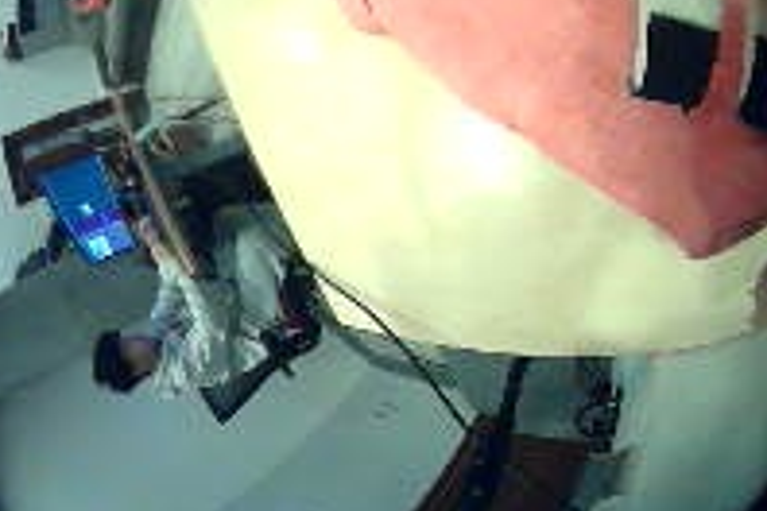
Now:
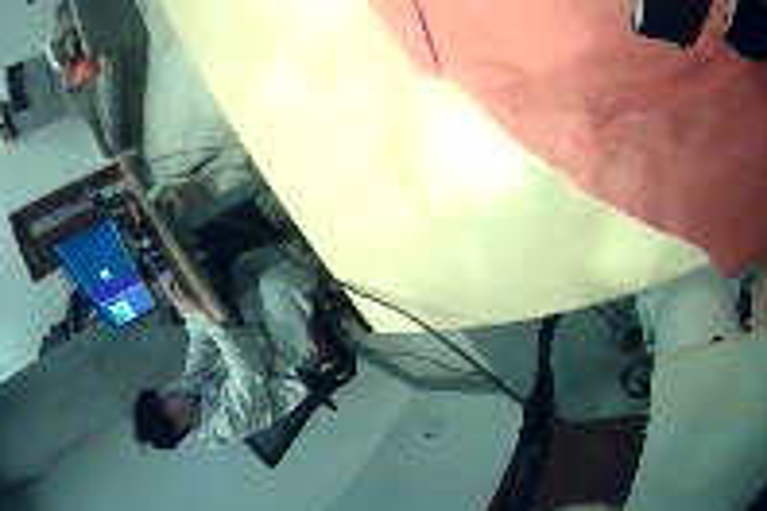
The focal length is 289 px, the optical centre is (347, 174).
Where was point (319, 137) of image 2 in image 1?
[308, 111]
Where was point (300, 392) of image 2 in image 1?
[259, 353]
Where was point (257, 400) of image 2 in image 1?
[217, 356]
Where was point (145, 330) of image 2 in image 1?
[118, 269]
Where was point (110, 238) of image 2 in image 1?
[96, 173]
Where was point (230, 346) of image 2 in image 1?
[198, 299]
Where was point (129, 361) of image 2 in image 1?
[99, 298]
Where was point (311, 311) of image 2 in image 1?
[284, 275]
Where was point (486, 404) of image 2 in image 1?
[439, 394]
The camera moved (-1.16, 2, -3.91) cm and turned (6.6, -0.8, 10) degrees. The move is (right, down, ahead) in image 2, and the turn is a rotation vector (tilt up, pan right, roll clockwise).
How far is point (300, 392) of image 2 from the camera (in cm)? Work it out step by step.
In image 1: (259, 353)
Lens distortion: too large to triangulate
Depth: about 110.2 cm
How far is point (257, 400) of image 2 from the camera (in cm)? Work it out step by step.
In image 1: (217, 356)
Lens distortion: too large to triangulate
Depth: about 91.5 cm
